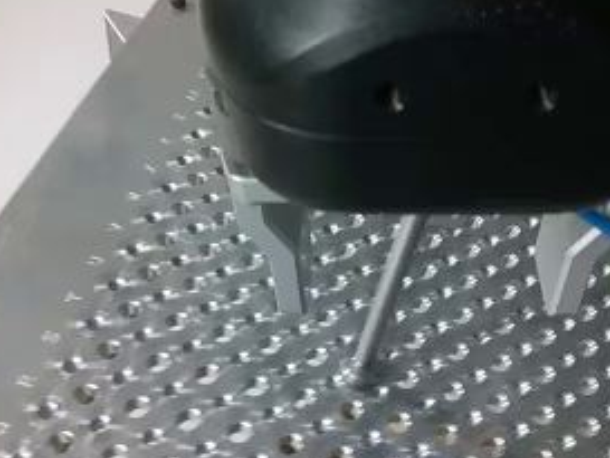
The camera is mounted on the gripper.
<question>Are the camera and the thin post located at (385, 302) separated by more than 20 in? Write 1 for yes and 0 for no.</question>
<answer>0</answer>
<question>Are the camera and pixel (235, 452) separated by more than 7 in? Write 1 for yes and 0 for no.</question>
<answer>1</answer>
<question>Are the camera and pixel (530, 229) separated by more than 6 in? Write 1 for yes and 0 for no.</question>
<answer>1</answer>
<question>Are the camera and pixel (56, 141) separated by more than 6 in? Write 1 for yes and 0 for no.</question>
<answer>1</answer>
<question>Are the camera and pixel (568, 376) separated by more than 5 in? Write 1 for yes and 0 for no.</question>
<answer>1</answer>
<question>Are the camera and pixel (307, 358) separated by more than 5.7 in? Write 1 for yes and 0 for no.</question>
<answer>1</answer>
